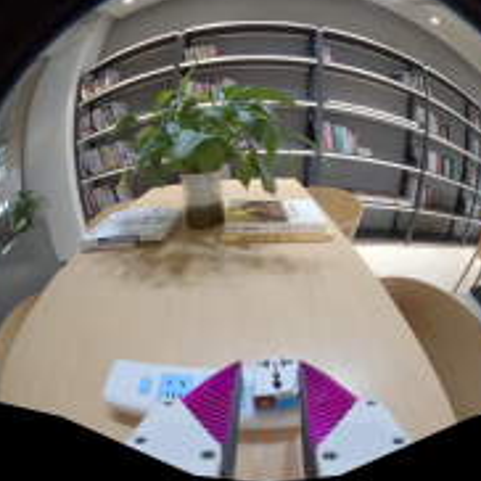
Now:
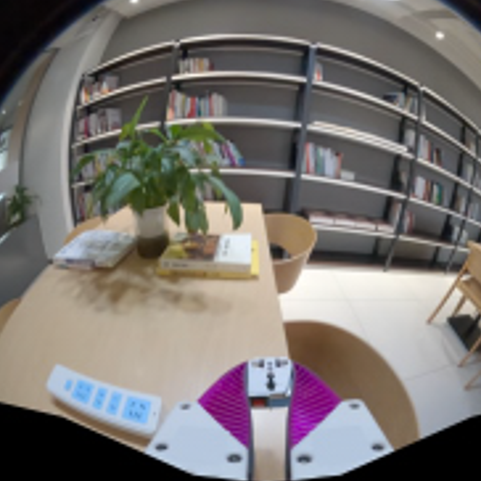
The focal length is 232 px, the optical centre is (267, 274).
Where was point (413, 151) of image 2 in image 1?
[424, 127]
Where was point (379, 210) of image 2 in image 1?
[395, 185]
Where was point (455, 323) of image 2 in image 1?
[478, 294]
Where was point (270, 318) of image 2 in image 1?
[363, 275]
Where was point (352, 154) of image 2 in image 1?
[367, 131]
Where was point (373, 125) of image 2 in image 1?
[384, 103]
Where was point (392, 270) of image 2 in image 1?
[413, 244]
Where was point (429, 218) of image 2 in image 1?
[443, 191]
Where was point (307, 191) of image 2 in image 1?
[328, 168]
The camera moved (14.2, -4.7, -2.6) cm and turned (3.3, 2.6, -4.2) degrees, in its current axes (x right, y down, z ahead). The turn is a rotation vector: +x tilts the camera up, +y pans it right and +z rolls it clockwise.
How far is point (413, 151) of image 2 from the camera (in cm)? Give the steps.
Same point in image 1: (424, 127)
Lens distortion: too large to triangulate
Depth by eye: about 155.1 cm
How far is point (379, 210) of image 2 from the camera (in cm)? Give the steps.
Same point in image 1: (395, 185)
Lens distortion: too large to triangulate
Depth by eye: about 217.2 cm
